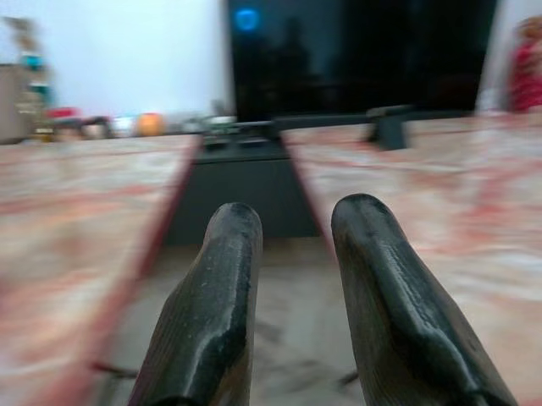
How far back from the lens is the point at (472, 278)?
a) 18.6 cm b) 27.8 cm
b

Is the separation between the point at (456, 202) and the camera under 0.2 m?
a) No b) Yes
a

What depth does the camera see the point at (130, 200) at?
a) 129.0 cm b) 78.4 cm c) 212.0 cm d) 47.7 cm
d

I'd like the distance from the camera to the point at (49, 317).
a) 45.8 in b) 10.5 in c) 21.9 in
b

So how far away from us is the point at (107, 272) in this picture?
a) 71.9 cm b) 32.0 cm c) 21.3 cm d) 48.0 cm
b

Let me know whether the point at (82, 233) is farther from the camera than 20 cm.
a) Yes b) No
a

